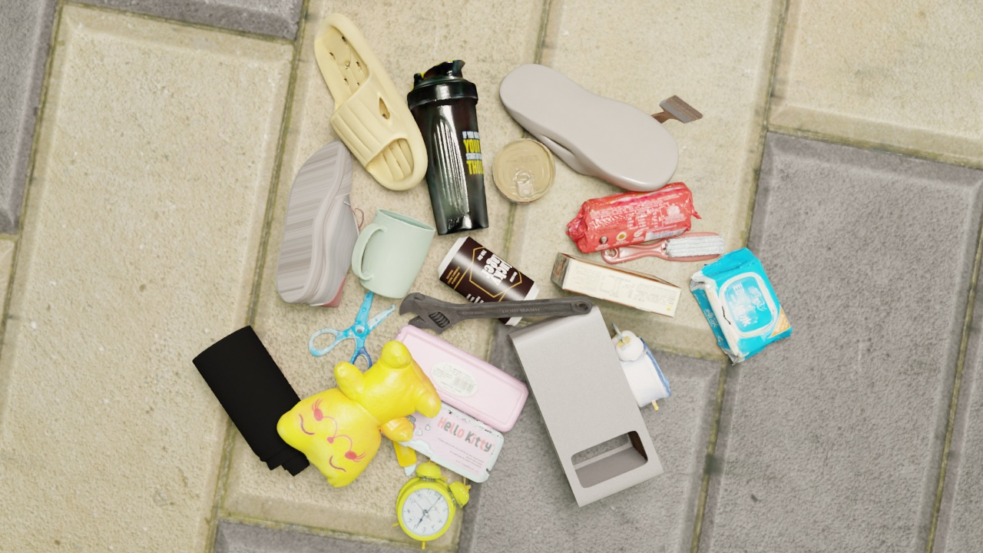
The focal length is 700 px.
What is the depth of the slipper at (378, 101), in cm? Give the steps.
Edges: (316, 34), (416, 185)
True span across the view ≈ 23.9 cm
Apparent span = √((416 − 316)² + (185 − 34)²) = 181 px
Distance = focal length × true span ÷ apparent span = 700 × 23.9 ÷ 181 = 92.4 cm
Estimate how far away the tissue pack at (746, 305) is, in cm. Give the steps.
Edges: (717, 259), (762, 349)
True span across the view ≈ 13.8 cm
Apparent span = √((762 − 717)² + (349 − 259)²) = 101 px
Distance = focal length × true span ÷ apparent span = 700 × 13.8 ÷ 101 = 95.6 cm
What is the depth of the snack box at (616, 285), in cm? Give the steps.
Edges: (552, 269), (678, 301)
True span across the view ≈ 17.0 cm
Apparent span = √((678 − 552)² + (301 − 269)²) = 130 px
Distance = focal length × true span ÷ apparent span = 700 × 17.0 ÷ 130 = 91.5 cm
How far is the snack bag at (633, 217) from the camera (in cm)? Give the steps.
Edges: (565, 230), (694, 206)
True span across the view ≈ 17.7 cm
Apparent span = √((694 − 565)² + (230 − 206)²) = 131 px
Distance = focal length × true span ÷ apparent span = 700 × 17.7 ÷ 131 = 94.6 cm
